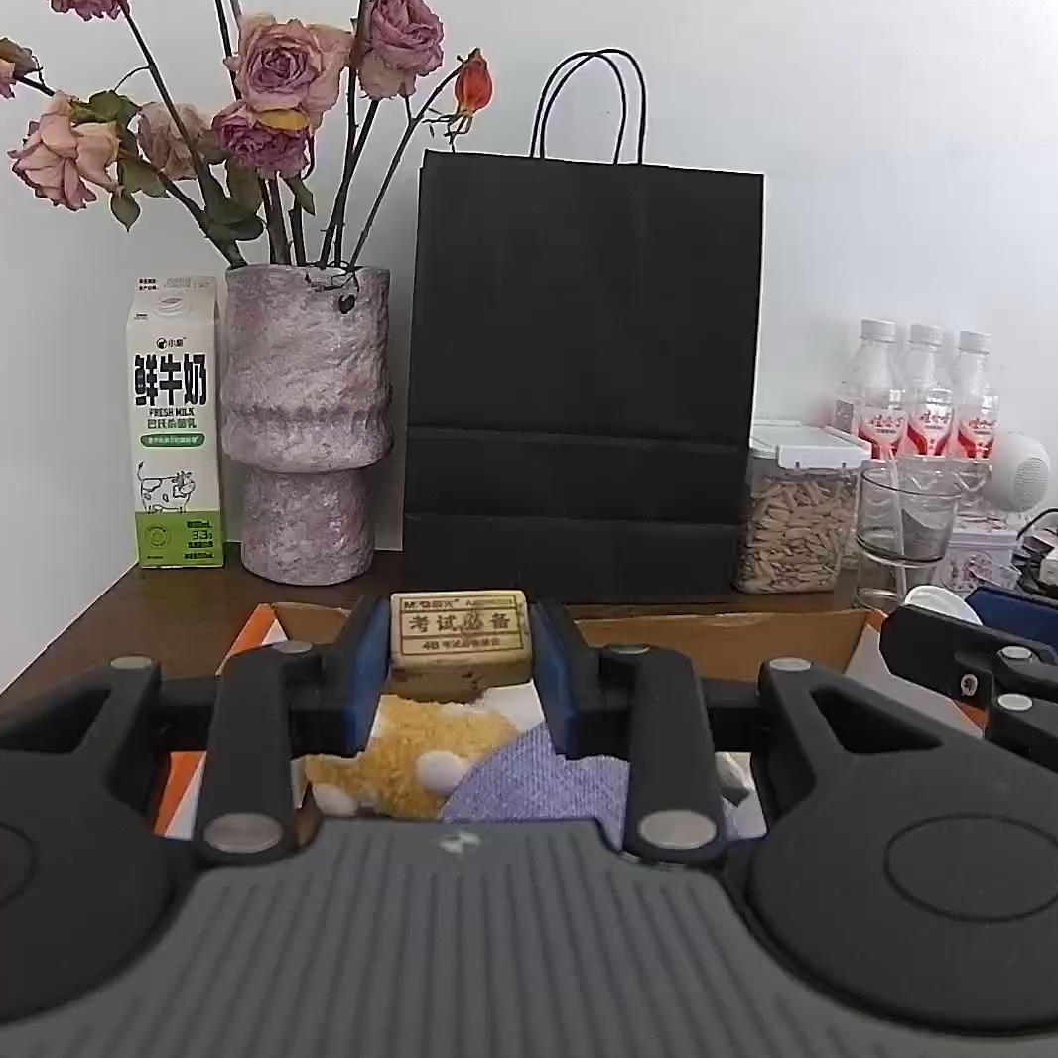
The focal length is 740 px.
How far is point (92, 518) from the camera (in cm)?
66.5
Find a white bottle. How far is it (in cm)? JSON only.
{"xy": [867, 411], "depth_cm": 58.5}
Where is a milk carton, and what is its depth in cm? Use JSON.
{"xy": [173, 389], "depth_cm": 54.5}
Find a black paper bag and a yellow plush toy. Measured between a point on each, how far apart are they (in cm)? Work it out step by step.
Black paper bag: at (587, 304), depth: about 51.8 cm
Yellow plush toy: at (421, 747), depth: about 27.3 cm
Offset in the image plane: about 23.9 cm
Depth offset = 51.8 - 27.3 = 24.5 cm
Distance = sqrt(offset in the image plane^2 + depth offset^2) = sqrt(23.9^2 + 24.5^2) = 34.2 cm
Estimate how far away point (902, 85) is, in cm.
57.1
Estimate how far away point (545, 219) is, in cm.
51.4
